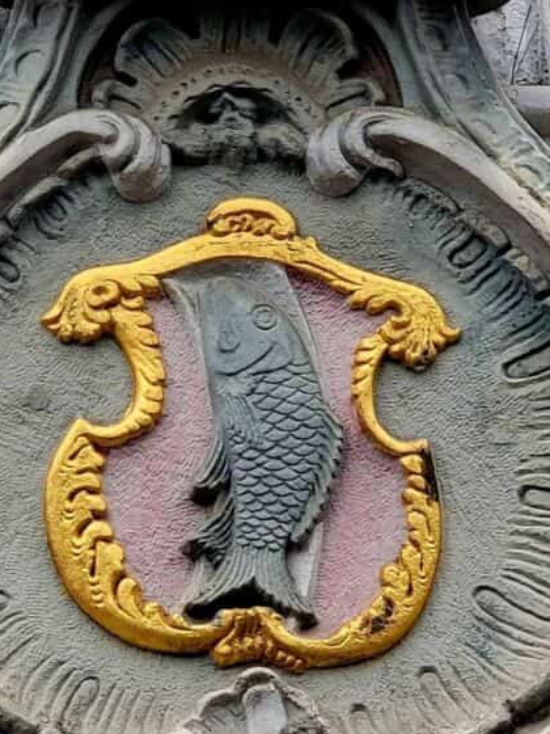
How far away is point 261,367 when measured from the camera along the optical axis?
527 cm

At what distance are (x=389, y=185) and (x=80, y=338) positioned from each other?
0.57m

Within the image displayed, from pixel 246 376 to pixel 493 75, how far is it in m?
0.67

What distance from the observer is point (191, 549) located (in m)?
5.16

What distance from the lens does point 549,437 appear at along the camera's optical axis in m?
5.30

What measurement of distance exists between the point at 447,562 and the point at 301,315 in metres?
0.46

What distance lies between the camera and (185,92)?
5.44 metres

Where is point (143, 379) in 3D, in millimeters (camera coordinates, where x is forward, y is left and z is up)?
(5268, 204, -19)

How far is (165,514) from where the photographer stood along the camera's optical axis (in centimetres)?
520

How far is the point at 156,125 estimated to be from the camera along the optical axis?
5428 millimetres

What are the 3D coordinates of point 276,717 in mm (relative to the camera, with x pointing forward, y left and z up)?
(5055, -3, -522)

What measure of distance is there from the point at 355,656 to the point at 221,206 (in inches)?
30.3

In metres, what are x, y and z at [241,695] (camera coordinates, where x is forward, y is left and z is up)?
(5.07, 0.05, -0.49)

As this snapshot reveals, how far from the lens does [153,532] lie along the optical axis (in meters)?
5.19

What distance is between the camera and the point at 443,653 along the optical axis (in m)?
5.16

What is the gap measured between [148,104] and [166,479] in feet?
2.07

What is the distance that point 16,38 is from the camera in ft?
17.9

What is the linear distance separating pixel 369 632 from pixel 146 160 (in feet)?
2.76
